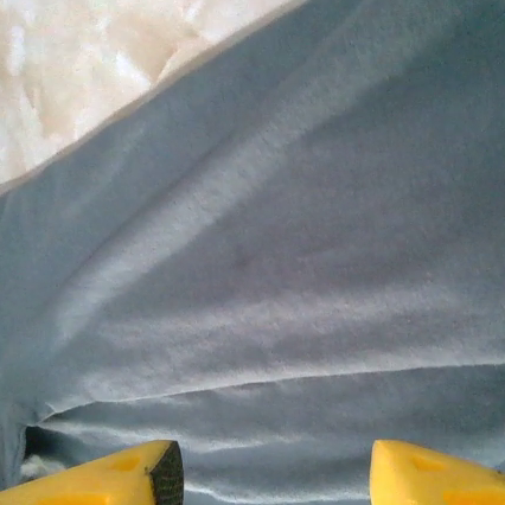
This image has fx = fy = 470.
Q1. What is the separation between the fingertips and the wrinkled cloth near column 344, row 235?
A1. That's about 9.8 cm.

